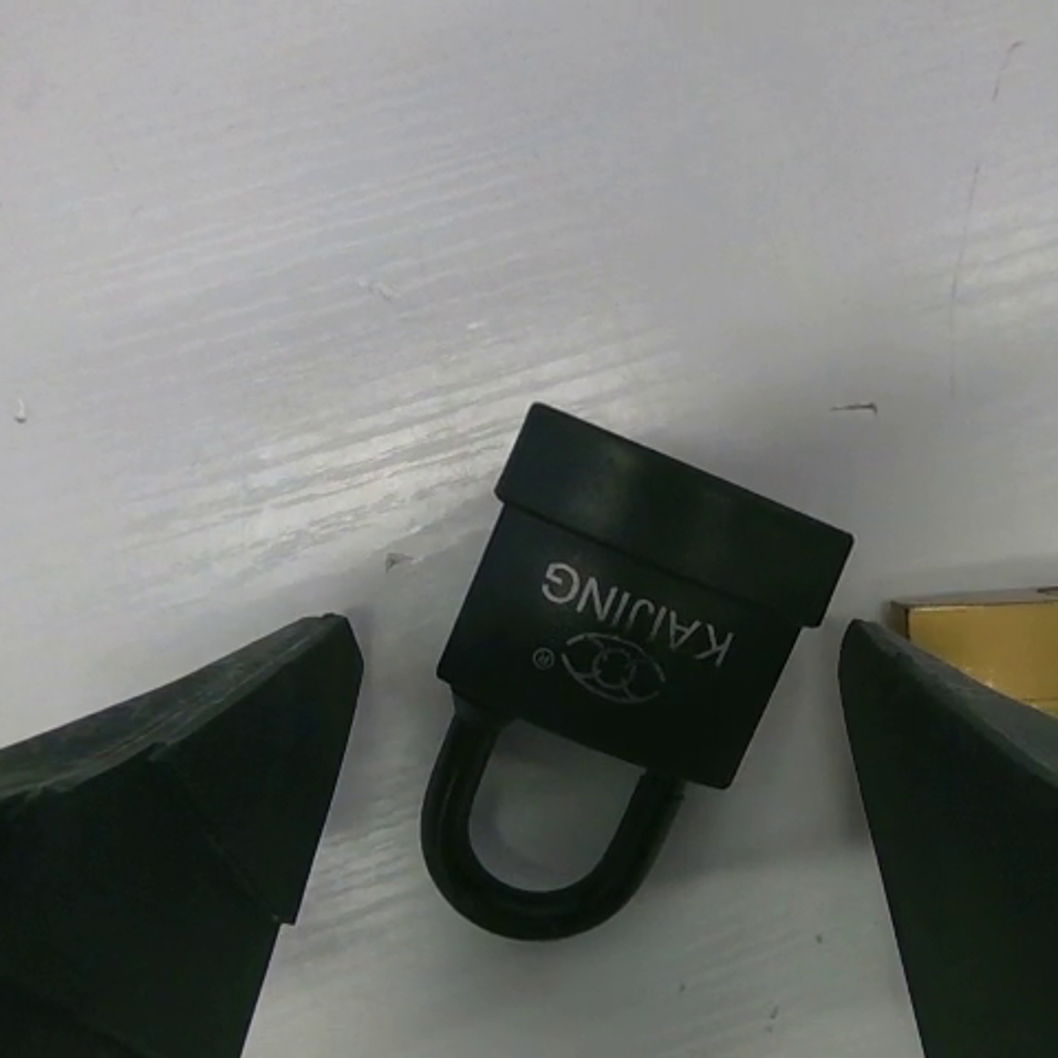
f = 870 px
### In the real world, how wide is the black padlock near 644,594 (mm)? Return JSON.
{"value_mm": 51}

